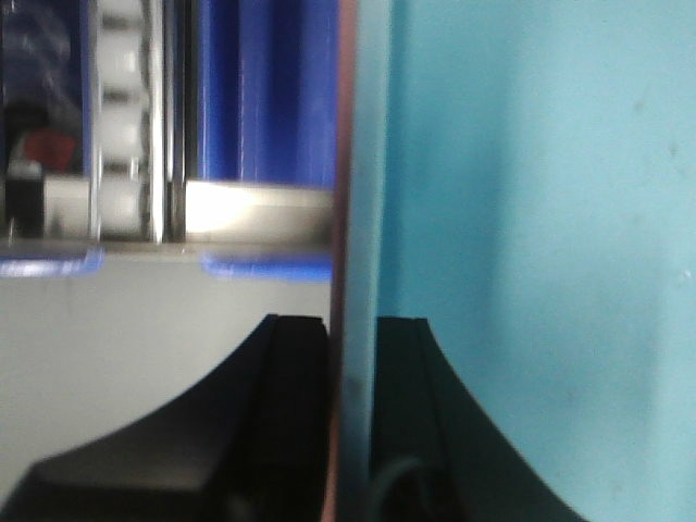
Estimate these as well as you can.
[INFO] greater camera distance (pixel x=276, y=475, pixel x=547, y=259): pixel x=547, y=259
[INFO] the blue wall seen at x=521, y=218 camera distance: 18.9 cm
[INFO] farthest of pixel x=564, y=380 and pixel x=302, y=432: pixel x=564, y=380
